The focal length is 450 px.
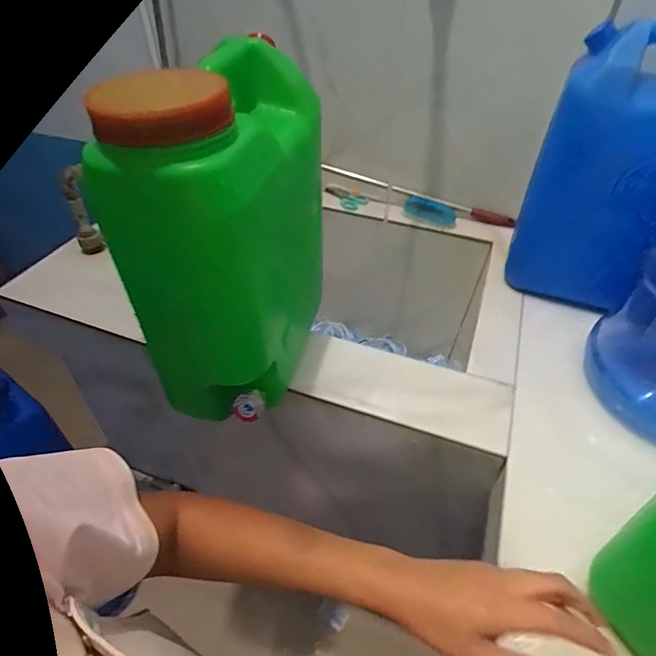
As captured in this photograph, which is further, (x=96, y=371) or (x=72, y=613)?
(x=96, y=371)

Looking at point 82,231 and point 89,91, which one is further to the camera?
point 82,231

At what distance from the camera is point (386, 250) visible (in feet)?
3.61

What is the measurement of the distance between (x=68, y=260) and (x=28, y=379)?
3.518 ft

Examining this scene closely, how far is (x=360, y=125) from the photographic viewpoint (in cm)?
104.0

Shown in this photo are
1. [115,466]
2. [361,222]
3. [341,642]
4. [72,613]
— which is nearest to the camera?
[72,613]

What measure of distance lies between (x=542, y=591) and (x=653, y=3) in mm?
826

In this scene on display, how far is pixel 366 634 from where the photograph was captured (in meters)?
1.22

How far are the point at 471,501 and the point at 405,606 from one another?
1.363 ft

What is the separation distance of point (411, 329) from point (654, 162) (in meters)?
0.68

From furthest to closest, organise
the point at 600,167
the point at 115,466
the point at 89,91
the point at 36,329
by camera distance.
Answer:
the point at 36,329 → the point at 600,167 → the point at 89,91 → the point at 115,466

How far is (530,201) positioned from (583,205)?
3.45 inches

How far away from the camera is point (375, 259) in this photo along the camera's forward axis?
112.3cm

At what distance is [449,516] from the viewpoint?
2.430 feet

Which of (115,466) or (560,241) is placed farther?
(560,241)

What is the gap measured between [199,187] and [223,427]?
602 mm

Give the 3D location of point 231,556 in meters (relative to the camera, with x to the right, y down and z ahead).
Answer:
(-0.079, 0.187, 0.368)

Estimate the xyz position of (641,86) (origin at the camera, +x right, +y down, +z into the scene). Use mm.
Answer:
(415, -320, 595)

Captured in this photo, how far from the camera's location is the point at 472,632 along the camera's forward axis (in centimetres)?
31.6

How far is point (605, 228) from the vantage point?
0.69 m

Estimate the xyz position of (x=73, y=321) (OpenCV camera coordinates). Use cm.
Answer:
(-43.0, -1.0, 75.9)

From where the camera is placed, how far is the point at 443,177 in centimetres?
122.5

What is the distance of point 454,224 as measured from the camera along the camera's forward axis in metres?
1.02
